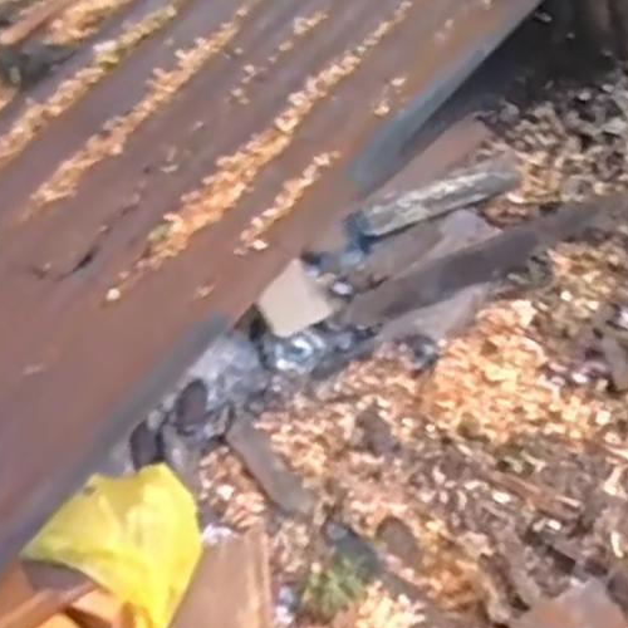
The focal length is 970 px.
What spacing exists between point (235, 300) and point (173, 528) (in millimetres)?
329

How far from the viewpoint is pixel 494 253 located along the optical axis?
1483 mm

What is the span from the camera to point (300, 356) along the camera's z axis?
1.470 meters

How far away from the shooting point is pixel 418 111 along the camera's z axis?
1183mm

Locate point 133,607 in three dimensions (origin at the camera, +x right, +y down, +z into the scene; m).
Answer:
(-0.207, 0.336, 1.150)

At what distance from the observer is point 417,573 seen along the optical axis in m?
1.355

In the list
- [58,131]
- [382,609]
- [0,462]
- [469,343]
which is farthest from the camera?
[469,343]

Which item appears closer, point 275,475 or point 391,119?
point 391,119

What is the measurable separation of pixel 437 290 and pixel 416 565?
40.2 centimetres

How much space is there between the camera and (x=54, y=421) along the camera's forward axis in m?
1.082

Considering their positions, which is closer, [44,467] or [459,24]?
[44,467]

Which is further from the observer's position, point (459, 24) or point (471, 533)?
point (471, 533)

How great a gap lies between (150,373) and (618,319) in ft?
2.417

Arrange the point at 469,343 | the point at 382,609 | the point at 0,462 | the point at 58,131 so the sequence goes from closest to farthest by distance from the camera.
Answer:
1. the point at 0,462
2. the point at 58,131
3. the point at 382,609
4. the point at 469,343

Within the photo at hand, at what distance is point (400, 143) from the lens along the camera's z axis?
46.70 inches

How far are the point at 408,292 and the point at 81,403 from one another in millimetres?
576

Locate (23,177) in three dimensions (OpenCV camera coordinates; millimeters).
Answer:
(-341, -160, 1142)

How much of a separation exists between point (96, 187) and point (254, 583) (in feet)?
1.849

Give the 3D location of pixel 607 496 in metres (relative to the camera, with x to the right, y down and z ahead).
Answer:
(0.407, 0.252, 1.355)

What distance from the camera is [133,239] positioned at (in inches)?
44.45

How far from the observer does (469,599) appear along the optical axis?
1327mm

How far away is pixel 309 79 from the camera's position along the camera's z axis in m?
1.210

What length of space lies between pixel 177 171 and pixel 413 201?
19.31 inches
